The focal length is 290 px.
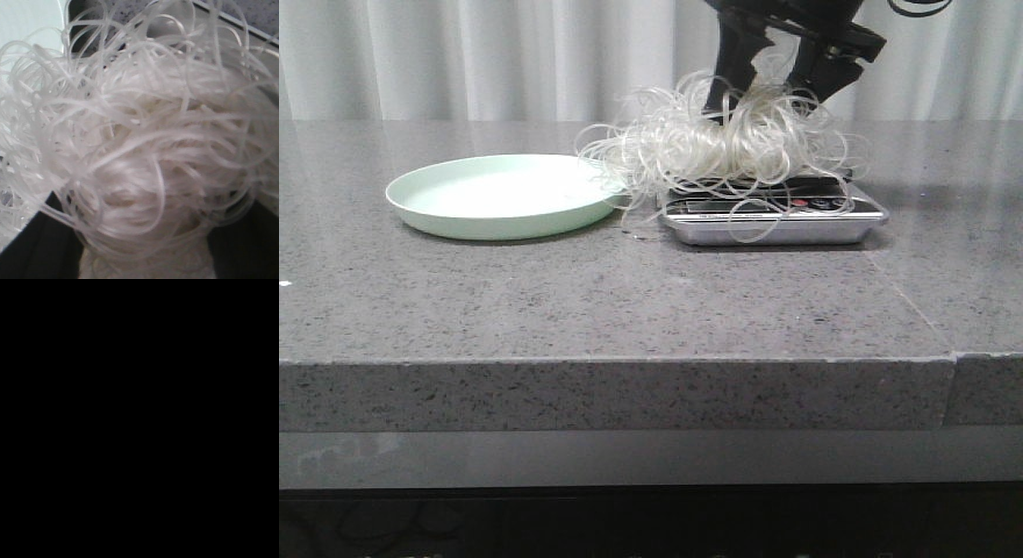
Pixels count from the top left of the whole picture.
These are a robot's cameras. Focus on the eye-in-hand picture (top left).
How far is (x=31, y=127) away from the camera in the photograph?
0.361 feet

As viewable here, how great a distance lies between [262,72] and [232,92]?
0.066 meters

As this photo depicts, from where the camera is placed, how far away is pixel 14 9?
0.649ft

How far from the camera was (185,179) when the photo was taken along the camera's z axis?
8.7 centimetres

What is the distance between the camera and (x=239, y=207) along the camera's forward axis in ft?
0.275

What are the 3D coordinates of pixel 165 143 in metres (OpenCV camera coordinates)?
(0.008, 0.001, 0.089)

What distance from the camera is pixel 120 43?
143 mm

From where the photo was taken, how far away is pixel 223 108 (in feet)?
0.337

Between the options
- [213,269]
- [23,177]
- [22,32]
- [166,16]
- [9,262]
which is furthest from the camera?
[22,32]

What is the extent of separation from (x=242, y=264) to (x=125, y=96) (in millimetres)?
63

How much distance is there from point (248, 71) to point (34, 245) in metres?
0.132

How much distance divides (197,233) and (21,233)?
0.161ft

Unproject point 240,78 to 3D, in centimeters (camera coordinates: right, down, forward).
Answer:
(3.8, -2.3, 10.7)

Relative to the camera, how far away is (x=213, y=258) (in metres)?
0.090

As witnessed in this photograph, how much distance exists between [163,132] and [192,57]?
3.7 centimetres

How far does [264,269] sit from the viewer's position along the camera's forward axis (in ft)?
0.238

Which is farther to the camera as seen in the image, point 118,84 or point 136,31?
point 136,31

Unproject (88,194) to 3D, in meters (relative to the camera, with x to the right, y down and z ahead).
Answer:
(-0.015, 0.017, 0.086)

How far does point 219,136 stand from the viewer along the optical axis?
0.301 ft

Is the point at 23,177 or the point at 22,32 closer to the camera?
the point at 23,177

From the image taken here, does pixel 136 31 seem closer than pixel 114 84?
No

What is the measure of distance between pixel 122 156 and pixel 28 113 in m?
0.053

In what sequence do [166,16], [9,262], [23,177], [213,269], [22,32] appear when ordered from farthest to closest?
[22,32] → [166,16] → [23,177] → [213,269] → [9,262]
